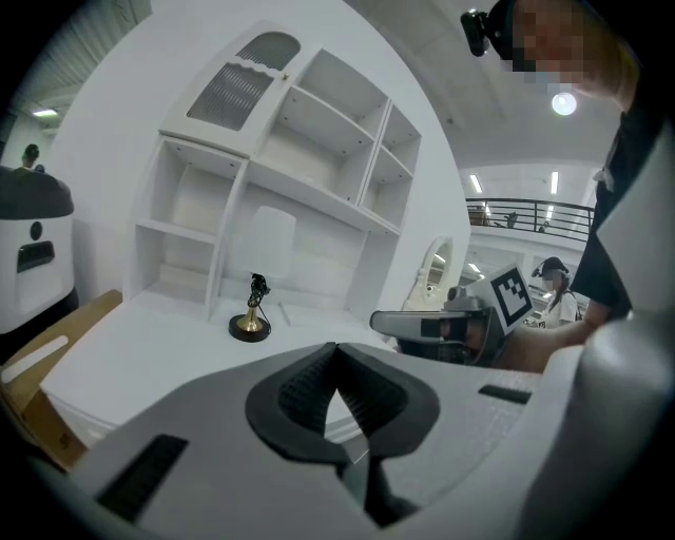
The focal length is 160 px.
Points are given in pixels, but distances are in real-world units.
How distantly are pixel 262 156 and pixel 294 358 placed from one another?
2.555 feet

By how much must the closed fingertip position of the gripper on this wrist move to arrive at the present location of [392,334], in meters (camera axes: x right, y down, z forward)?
(0.050, 0.017, 0.049)

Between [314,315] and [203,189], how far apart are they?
743 millimetres

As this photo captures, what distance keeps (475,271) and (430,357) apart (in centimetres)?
555.7

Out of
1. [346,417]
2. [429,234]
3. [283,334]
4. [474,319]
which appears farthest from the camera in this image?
[429,234]

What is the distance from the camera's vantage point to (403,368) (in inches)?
2.64

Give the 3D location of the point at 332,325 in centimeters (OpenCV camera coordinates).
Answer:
(-2.6, 26.2, 71.5)

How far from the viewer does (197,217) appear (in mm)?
496

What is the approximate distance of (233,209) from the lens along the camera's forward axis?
434mm

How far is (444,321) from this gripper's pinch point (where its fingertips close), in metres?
0.106

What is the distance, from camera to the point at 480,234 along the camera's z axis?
3186mm

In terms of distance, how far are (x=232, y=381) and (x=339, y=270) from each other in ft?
2.786

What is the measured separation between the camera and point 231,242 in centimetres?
59.6

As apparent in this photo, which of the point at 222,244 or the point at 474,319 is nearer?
the point at 474,319

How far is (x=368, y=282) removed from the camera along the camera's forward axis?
86.4cm

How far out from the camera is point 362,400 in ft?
0.250

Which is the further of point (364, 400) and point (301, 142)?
point (301, 142)

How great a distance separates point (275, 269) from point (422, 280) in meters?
1.319

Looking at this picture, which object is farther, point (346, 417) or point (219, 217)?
point (219, 217)

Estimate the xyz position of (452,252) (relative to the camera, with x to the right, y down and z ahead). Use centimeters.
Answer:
(127.1, -18.4, 154.3)

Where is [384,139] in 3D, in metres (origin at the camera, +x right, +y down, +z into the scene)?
(0.292, -0.825, 0.828)

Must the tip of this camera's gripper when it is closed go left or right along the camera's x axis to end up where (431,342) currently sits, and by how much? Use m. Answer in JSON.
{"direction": "right", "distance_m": 0.088}

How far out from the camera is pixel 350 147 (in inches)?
25.02

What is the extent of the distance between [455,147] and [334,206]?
15.299 feet

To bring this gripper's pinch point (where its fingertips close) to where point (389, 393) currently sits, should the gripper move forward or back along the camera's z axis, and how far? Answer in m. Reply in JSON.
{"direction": "back", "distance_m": 0.051}

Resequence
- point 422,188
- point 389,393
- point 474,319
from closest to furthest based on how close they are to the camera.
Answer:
point 389,393, point 474,319, point 422,188

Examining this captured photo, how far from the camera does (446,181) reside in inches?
52.21
